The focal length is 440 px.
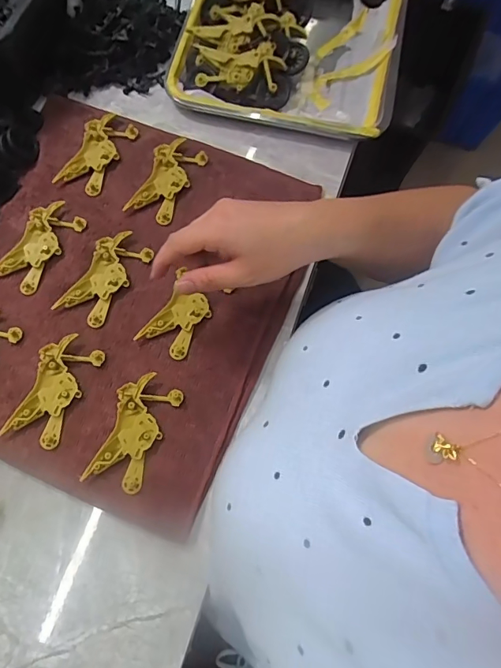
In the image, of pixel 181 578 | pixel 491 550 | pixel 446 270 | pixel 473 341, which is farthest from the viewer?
pixel 181 578

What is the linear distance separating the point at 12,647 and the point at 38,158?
47.1cm

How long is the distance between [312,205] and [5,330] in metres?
0.30

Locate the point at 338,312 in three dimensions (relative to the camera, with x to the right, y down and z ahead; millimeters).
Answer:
(64, -16, 353)

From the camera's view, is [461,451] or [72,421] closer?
[461,451]

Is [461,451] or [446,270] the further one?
[446,270]

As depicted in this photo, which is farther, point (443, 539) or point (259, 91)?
point (259, 91)

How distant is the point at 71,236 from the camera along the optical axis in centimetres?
43.8

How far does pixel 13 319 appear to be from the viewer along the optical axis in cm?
40.1

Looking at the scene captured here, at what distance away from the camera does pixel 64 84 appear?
512mm

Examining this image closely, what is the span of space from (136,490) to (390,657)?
0.23m

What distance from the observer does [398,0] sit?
0.62m

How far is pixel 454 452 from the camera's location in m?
0.22

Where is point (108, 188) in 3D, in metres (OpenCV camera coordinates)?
(-0.158, -0.160, 0.470)

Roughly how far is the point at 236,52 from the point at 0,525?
563 millimetres

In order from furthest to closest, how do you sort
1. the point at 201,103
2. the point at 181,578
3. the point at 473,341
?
the point at 201,103, the point at 181,578, the point at 473,341

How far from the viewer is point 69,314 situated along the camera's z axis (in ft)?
1.34

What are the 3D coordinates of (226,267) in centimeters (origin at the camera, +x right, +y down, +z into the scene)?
(-2.1, -5.0, 33.8)

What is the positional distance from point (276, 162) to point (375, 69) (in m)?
0.19

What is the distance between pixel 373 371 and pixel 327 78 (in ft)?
1.41

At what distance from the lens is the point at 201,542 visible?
1.205 ft

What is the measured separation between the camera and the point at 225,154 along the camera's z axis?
504 mm

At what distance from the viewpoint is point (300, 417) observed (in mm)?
305
